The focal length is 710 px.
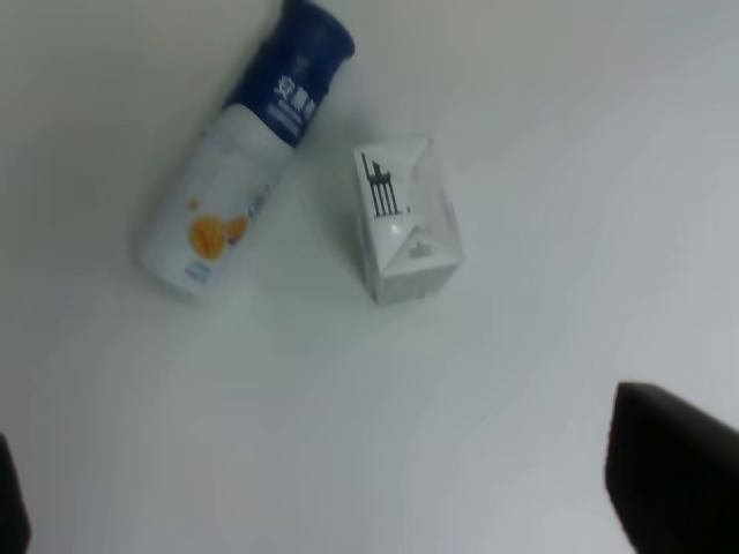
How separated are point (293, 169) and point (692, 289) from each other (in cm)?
25.4

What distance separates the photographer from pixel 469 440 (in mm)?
425

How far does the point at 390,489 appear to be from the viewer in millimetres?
422

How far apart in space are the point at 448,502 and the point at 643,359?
14.6cm

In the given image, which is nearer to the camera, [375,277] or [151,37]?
[375,277]

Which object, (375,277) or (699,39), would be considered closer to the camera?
(375,277)

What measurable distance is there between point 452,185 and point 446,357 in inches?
4.18

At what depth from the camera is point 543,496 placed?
42.2cm

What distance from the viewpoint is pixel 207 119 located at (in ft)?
1.443

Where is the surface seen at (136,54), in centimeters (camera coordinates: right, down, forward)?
(-14.8, -14.7, 44.3)

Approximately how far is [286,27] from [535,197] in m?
0.177

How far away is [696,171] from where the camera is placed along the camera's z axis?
439 mm

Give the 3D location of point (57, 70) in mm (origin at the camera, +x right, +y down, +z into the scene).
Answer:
(-197, -136, 442)

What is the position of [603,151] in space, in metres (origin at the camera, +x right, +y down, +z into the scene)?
(0.140, -0.086, 0.440)

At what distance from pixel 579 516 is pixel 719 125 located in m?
0.254

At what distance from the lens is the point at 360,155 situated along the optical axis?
13.12 inches

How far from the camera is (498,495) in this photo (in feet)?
1.385

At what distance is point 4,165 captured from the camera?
0.436 metres

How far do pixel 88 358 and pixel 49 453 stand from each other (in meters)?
0.059

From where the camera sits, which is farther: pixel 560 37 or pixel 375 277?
pixel 560 37

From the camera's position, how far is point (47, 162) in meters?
0.437
